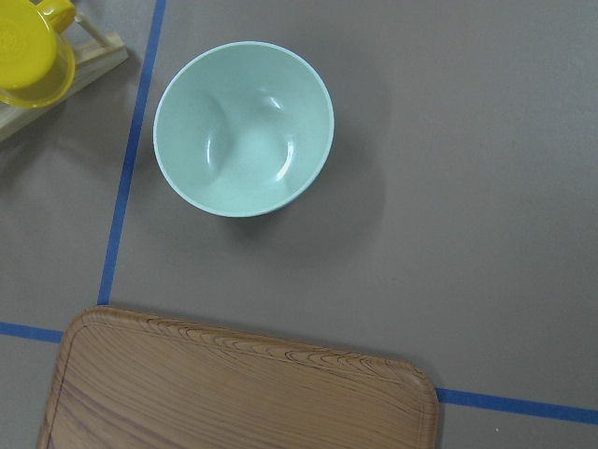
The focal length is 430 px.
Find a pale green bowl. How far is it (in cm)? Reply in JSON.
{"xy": [244, 125], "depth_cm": 37.1}
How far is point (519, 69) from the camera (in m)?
0.364
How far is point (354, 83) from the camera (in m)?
0.378
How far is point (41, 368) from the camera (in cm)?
36.2
